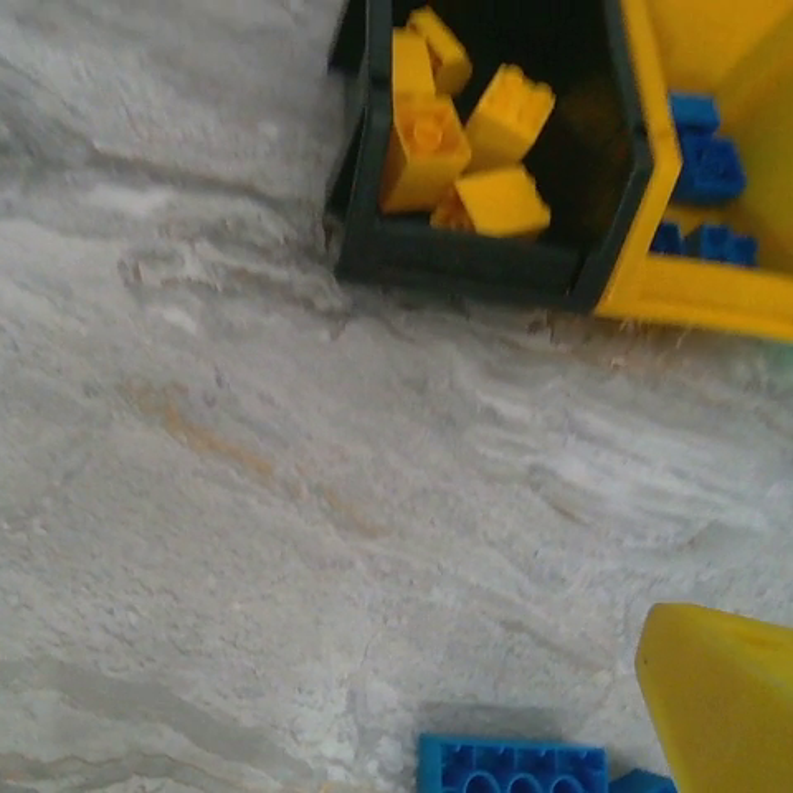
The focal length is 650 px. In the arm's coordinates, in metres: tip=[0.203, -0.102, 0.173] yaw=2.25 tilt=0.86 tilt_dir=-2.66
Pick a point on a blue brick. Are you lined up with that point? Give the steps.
Blue brick: at (512, 769)
Where the gripper would land if it went straight down: (219, 654)
Gap right in the picture ≈ 0.104 m
Gap up in the picture ≈ -0.038 m
Picture right, in the arm's axes = (cos(yaw), sin(yaw)) = (cos(2.25), sin(2.25)) = (-0.628, 0.778)
Picture up, in the arm's axes = (-sin(yaw), cos(yaw)) = (-0.778, -0.628)
Move = gap right × picture right + gap up × picture up = 0.104 × (-0.628, 0.778) + (-0.038) × (-0.778, -0.628) = (-0.036, 0.105) m
Goal = tip + move = (0.203, -0.102) + (-0.036, 0.105) = (0.167, 0.003) m
Distance to move = √((-0.036)² + 0.105²) = 0.111 m
Lined up (within 0.02 m)? 0.111 ≥ 0.02, so no
